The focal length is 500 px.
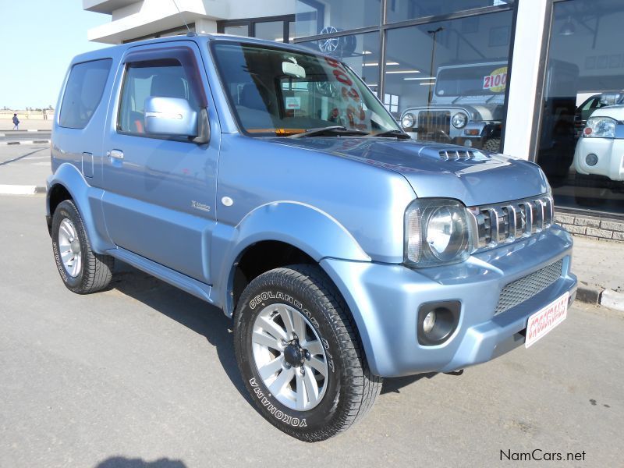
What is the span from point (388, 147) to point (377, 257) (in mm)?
808

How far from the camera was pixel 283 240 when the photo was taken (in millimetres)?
2303

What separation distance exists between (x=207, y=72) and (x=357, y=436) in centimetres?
214

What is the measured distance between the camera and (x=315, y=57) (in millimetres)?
3623

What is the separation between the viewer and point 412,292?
1941mm

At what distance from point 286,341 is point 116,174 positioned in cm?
187

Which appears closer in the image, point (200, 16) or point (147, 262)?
point (147, 262)

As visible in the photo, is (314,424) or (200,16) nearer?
(314,424)

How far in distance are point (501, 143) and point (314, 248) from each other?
5518 millimetres

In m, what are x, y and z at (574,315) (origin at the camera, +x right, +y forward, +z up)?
(2.20, 4.16, -0.68)

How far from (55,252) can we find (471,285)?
3.91 metres

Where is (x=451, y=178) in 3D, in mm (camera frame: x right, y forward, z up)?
(611, 2178, 245)

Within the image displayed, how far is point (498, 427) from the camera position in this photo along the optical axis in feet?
8.41

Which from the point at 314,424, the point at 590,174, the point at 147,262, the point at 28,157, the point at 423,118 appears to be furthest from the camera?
the point at 28,157

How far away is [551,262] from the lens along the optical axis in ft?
8.26

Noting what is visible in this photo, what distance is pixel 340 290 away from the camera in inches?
82.6

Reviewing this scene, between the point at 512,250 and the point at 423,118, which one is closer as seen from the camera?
the point at 512,250

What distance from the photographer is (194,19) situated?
1266 cm

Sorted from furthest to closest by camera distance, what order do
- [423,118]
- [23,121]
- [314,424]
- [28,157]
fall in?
[23,121]
[28,157]
[423,118]
[314,424]

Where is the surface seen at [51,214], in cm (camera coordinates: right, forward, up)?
(-242, 460, 18)

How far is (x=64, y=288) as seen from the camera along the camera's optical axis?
459 cm

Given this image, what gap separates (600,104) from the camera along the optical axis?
6.34 meters

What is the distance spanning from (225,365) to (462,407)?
1.45 metres
